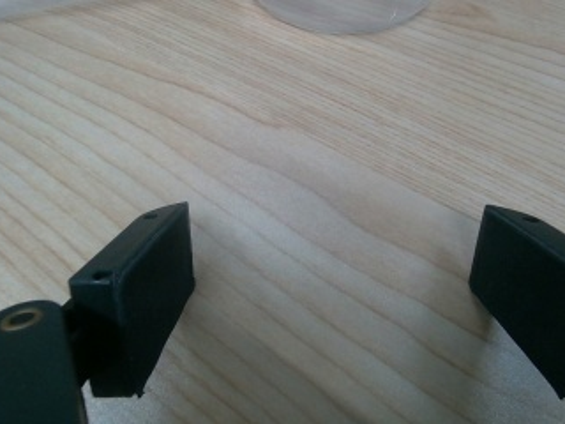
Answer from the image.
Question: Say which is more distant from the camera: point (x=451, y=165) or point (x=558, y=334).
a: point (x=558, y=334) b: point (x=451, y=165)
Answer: b

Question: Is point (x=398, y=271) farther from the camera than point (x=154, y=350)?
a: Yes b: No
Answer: a

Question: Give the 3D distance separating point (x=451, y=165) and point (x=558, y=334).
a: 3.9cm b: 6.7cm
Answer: b

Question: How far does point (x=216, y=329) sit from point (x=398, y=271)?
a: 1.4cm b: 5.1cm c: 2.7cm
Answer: b

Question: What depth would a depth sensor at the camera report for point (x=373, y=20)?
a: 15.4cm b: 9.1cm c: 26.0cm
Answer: a

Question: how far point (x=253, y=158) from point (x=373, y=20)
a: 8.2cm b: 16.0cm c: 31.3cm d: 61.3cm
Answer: a

